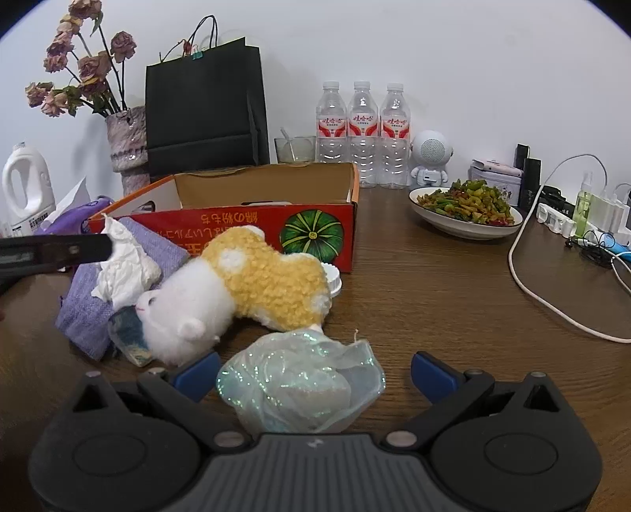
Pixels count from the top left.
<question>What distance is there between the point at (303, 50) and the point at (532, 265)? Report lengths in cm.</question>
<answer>Roughly 58.7cm</answer>
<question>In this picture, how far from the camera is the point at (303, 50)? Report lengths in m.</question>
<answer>Roughly 0.477m</answer>
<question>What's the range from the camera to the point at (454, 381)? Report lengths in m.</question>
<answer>Roughly 0.091m</answer>
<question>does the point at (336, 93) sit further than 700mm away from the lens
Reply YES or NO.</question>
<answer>NO</answer>
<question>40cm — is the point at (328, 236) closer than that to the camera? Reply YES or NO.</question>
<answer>YES</answer>
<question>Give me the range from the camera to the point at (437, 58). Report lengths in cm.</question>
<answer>Roughly 44.0cm</answer>
